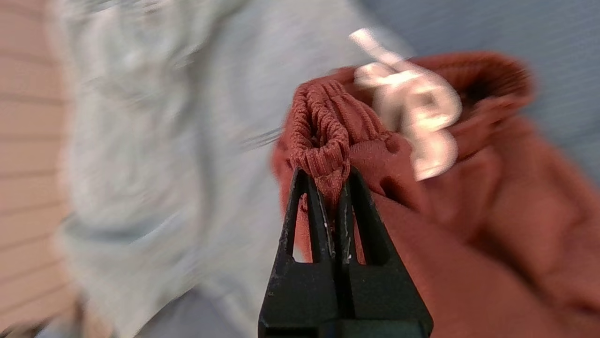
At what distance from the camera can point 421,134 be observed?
0.605ft

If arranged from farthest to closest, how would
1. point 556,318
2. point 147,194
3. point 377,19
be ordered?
point 147,194 > point 377,19 > point 556,318

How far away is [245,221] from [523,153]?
24.1 centimetres

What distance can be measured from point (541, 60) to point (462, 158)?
9.5cm

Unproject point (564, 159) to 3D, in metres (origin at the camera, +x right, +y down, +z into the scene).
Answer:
(0.172, -0.007, 0.196)

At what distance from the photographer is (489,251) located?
195 mm

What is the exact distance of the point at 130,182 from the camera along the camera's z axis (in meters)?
0.38

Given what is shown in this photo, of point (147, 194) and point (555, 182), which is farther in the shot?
point (147, 194)

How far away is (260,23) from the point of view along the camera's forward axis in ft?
0.91

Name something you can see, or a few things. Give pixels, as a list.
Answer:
- white drawstring (412, 112)

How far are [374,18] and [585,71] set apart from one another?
154mm

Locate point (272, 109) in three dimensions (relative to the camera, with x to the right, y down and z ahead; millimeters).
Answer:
(-28, -57, 284)

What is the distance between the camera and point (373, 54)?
9.95 inches

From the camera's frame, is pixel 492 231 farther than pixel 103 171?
No

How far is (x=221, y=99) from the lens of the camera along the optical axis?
29.8 centimetres

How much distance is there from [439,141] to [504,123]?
54 millimetres

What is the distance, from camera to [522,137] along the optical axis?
0.20m

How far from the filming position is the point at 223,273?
1.072 feet
